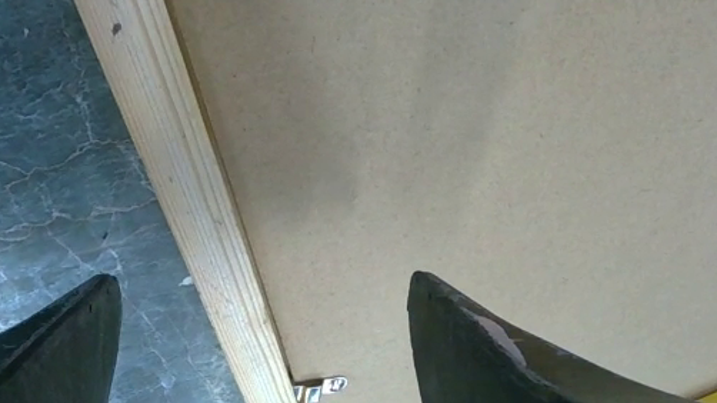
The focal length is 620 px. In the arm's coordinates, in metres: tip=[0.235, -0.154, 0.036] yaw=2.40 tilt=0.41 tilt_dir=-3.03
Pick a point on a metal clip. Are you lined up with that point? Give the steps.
Metal clip: at (312, 390)
Spot straight below the gripper: (246, 251)
Gap right in the picture ≈ 0.023 m
Gap up in the picture ≈ -0.070 m
Picture right, in the arm's axes = (cos(yaw), sin(yaw)) = (cos(2.40), sin(2.40)) = (-0.737, 0.675)
Picture up, in the arm's axes = (-sin(yaw), cos(yaw)) = (-0.675, -0.737)
Move = gap right * picture right + gap up * picture up = 0.023 * (-0.737, 0.675) + (-0.070) * (-0.675, -0.737) = (0.030, 0.067) m
Goal = tip + move = (0.235, -0.154) + (0.030, 0.067) = (0.265, -0.087) m
Distance to move = sqrt(0.030^2 + 0.067^2) = 0.073 m
Lined up (within 0.02 m)? 0.073 >= 0.02, so no
